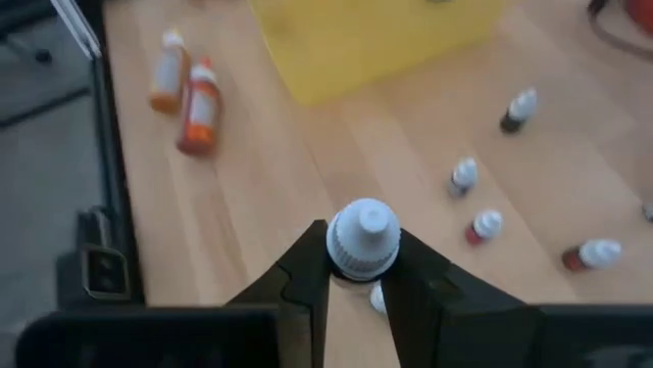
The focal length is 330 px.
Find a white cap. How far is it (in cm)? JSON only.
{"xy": [363, 237], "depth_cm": 7.8}
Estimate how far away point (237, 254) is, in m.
0.298
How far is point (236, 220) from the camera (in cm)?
31.1
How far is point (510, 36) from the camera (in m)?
0.356
